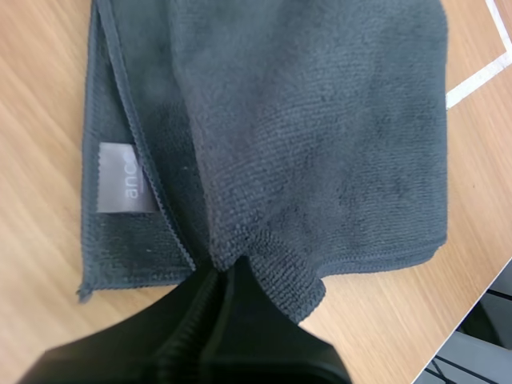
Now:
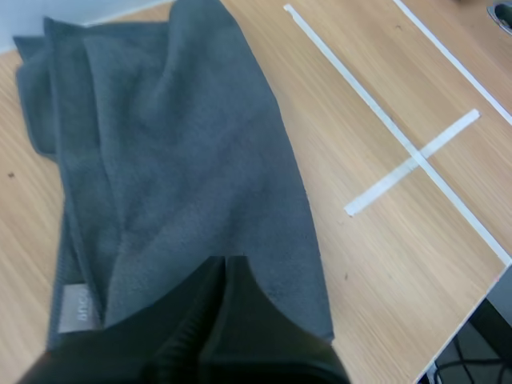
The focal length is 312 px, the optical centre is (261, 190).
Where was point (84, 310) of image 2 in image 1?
[133, 183]
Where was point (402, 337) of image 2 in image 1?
[477, 250]
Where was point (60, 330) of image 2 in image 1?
[99, 208]
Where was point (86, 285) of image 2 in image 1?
[133, 147]
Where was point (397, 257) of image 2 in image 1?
[482, 165]
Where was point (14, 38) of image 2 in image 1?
out of view
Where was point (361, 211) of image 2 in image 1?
[455, 106]
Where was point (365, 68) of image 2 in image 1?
out of view
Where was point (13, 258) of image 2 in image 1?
[1, 87]
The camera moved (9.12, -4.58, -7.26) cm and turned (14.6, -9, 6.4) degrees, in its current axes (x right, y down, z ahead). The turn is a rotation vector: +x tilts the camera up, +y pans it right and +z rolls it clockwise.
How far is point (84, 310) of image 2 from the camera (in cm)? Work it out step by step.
Same point in image 1: (133, 183)
Lens distortion: small
Without the rotation = (133, 183) rotated by (-14.6, 9, -6.4) degrees = (189, 274)
Disparity in x = 189 − 84 = 105 px
Pixels from centre = 189 − 261 = -72 px
Depth = (focal length × move right − pixels from centre × move ahead) / disparity = (312 × 9.12 − (-72) × (-7.26)) / 105 = (2845.44 − 522.72) / 105 = 2322.72 / 105 = 22.1 cm
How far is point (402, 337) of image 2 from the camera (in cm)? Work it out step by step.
Same point in image 1: (477, 250)
Lens distortion: small
Without the rotation = (477, 250) rotated by (-14.6, 9, -6.4) degrees = (595, 320)
Disparity in x = 595 − 402 = 193 px
Pixels from centre = 595 − 261 = 334 px
Depth = (focal length × move right − pixels from centre × move ahead) / disparity = (312 × 9.12 − 334 × (-7.26)) / 193 = (2845.44 − (-2424.84)) / 193 = 5270.28 / 193 = 27.3 cm
